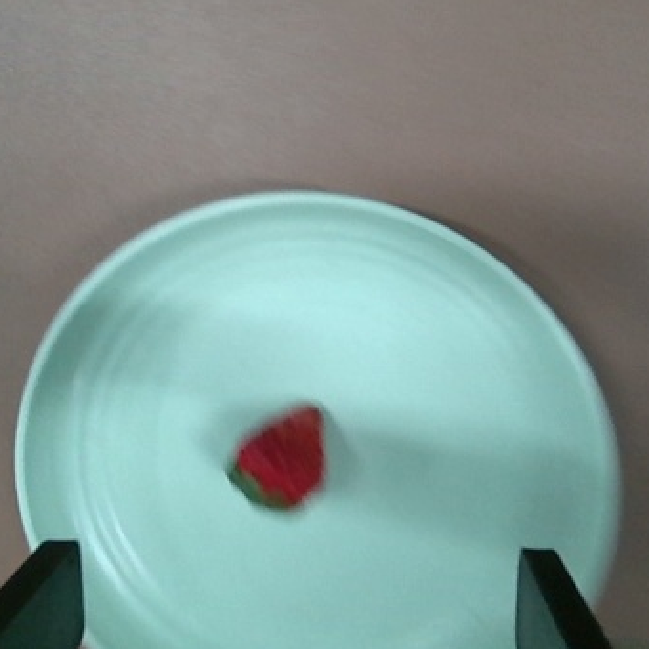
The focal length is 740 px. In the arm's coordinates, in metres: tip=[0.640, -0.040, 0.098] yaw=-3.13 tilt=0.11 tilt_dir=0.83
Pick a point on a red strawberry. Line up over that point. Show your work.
Red strawberry: pixel (275, 472)
Spot straight below the gripper: (339, 439)
Offset right in the image ≈ -0.018 m
Offset up in the image ≈ -0.002 m
Image right, in the arm's axes = (cos(yaw), sin(yaw)) = (cos(-3.13), sin(-3.13)) = (-1.000, -0.012)
Image up, in the arm's axes = (-sin(yaw), cos(yaw)) = (0.012, -1.000)
Move = offset right * image right + offset up * image up = -0.018 * (-1.000, -0.012) + (-0.002) * (0.012, -1.000) = (0.018, 0.002) m
Goal = tip + move = (0.640, -0.040) + (0.018, 0.002) = (0.658, -0.038) m
Distance to move = sqrt(0.018^2 + 0.002^2) = 0.018 m
Already lined up (within 0.02 m)? 0.018 < 0.02, so yes
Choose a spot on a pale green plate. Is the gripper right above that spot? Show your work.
Pale green plate: pixel (344, 625)
Spot straight below the gripper: (339, 439)
Offset right in the image ≈ 0.000 m
Offset up in the image ≈ -0.072 m
Image right, in the arm's axes = (cos(yaw), sin(yaw)) = (cos(-3.13), sin(-3.13)) = (-1.000, -0.012)
Image up, in the arm's axes = (-sin(yaw), cos(yaw)) = (0.012, -1.000)
Move = offset right * image right + offset up * image up = 0.000 * (-1.000, -0.012) + (-0.072) * (0.012, -1.000) = (-0.001, 0.072) m
Goal = tip + move = (0.640, -0.040) + (-0.001, 0.072) = (0.639, 0.032) m
Distance to move = sqrt((-0.001)^2 + 0.072^2) = 0.072 m
Lined up (within 0.02 m)? 0.072 >= 0.02, so no
